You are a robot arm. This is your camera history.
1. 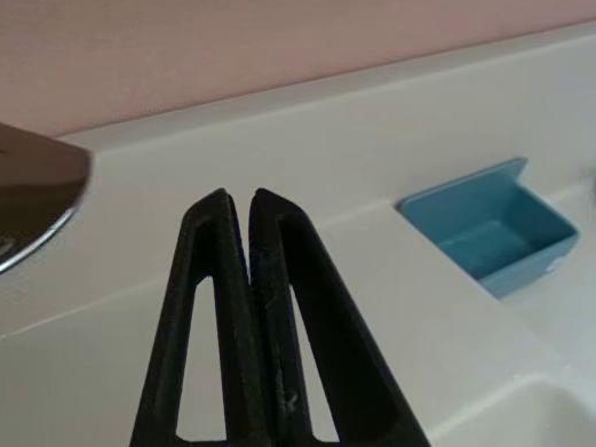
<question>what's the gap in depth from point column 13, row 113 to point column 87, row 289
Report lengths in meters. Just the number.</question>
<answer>0.052</answer>
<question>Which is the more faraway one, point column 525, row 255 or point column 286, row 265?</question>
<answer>point column 525, row 255</answer>
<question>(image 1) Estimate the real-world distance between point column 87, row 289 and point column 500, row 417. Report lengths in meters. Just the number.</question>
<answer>0.184</answer>
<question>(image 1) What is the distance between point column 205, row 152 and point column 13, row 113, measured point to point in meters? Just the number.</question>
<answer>0.084</answer>
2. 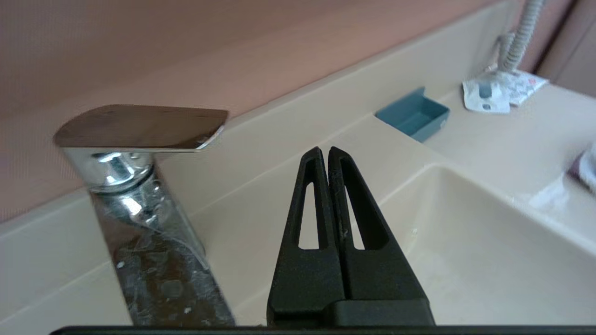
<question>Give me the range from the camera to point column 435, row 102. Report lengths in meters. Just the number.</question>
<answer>0.469</answer>
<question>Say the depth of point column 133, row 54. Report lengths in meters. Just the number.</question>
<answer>0.242</answer>
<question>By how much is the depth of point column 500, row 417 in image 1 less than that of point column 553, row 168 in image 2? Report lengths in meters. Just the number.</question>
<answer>0.071</answer>
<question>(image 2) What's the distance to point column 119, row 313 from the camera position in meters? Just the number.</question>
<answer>0.274</answer>
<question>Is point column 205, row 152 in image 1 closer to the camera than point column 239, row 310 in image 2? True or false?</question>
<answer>false</answer>
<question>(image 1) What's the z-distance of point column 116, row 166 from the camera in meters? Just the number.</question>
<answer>0.288</answer>
